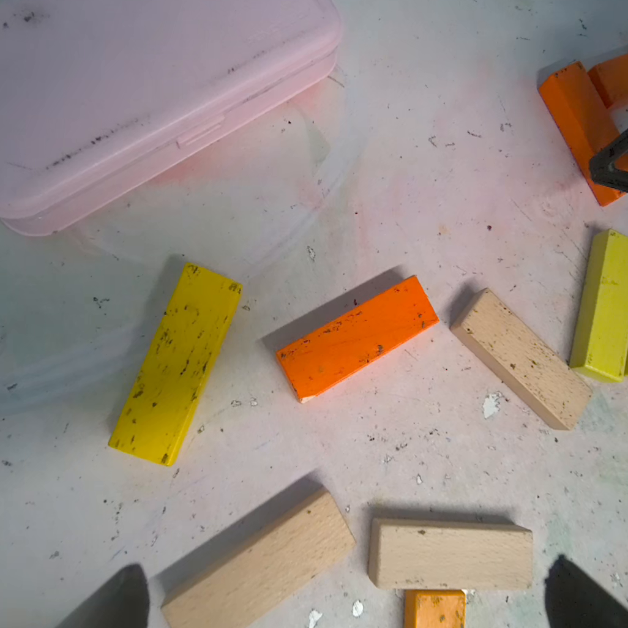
Question: Approach-axis distance from fingertips to the yellow block near [157, 415], please.
A. 9.3 centimetres B. 14.0 centimetres C. 6.2 centimetres
Answer: A. 9.3 centimetres

Question: How should the jaws travel relative to themselves to get to the yellow bar near [618, 254]?
A. 17.5 centimetres to the left, 1.1 centimetres up, 19.5 centimetres forward B. 17.5 centimetres to the right, 1.1 centimetres up, 19.5 centimetres forward
Answer: B. 17.5 centimetres to the right, 1.1 centimetres up, 19.5 centimetres forward

Question: Before grasping the yellow block near [157, 415], should you move the gripper right?
A. No B. Yes
Answer: A. No

Question: What 3D move, in the hand's own frame, puts the fingertips on the pink case near [63, 91]?
A. 12.8 centimetres to the right, 9.6 centimetres up, 15.0 centimetres forward B. 12.8 centimetres to the right, 9.6 centimetres down, 15.0 centimetres forward C. 12.8 centimetres to the left, 9.6 centimetres up, 15.0 centimetres forward D. 12.8 centimetres to the left, 9.6 centimetres down, 15.0 centimetres forward
Answer: C. 12.8 centimetres to the left, 9.6 centimetres up, 15.0 centimetres forward

Question: What side-to-side motion aligns the claw with the orange block near [320, 359]? Measure in centimetres.
Answer: 1.4 centimetres to the left

Question: Measured only along the gripper's pointing direction, how far away from the fingertips is the orange block near [320, 359]?
A. 24.5 centimetres B. 3.0 centimetres C. 6.0 centimetres D. 12.2 centimetres
Answer: D. 12.2 centimetres

